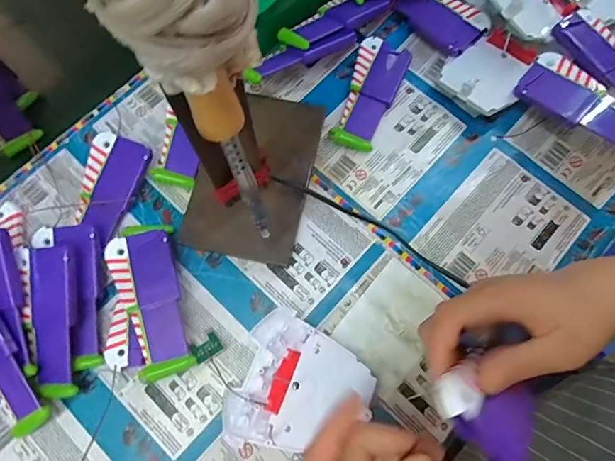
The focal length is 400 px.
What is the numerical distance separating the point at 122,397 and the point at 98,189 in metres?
0.181

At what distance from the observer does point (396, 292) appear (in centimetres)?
35.3

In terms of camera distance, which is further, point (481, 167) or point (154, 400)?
point (481, 167)

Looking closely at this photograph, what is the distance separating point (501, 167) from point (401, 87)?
0.127 m

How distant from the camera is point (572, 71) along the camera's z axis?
354 mm

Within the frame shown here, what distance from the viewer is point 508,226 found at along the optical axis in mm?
367

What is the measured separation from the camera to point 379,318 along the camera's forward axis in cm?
34.4

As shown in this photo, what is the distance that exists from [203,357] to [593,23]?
45.9 cm

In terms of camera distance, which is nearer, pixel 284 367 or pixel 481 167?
pixel 284 367

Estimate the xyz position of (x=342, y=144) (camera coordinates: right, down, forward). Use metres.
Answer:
(0.034, -0.083, 0.386)

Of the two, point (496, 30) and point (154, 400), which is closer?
point (154, 400)

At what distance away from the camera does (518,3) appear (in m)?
0.357

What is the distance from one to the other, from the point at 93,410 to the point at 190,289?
121mm

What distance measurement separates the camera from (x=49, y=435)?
0.322 metres

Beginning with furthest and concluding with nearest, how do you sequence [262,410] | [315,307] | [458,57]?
[458,57] > [315,307] > [262,410]

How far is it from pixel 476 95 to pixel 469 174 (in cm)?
7.3

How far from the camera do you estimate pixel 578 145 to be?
0.374 meters

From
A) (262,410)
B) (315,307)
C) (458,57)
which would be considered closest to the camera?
(262,410)

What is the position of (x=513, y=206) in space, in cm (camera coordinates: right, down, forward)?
(19.2, -2.3, 37.0)

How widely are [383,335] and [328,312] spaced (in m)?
0.051

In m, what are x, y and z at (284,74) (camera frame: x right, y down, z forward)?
(-0.024, -0.160, 0.411)

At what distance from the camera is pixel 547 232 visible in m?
0.363

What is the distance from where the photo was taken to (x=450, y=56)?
0.392m
